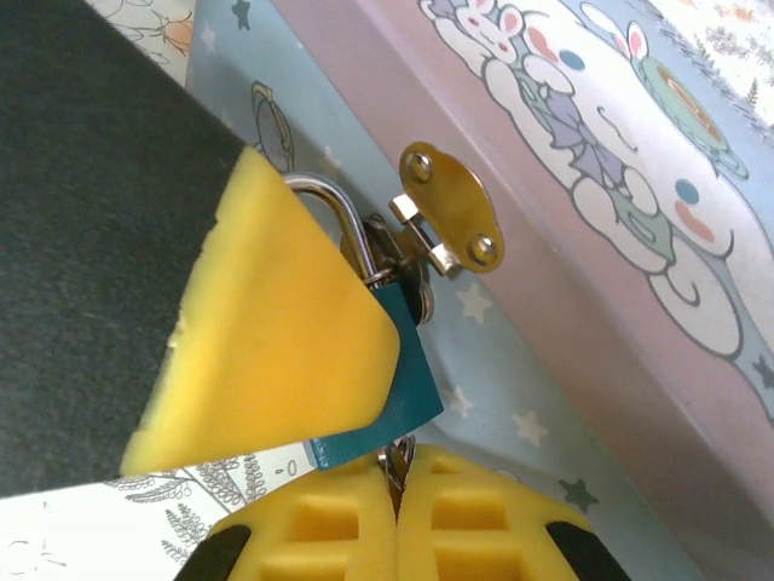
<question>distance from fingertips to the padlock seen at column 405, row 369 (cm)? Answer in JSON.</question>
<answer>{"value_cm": 3}</answer>
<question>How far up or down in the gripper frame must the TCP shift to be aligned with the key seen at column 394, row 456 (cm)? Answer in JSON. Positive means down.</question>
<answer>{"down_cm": -1}</answer>
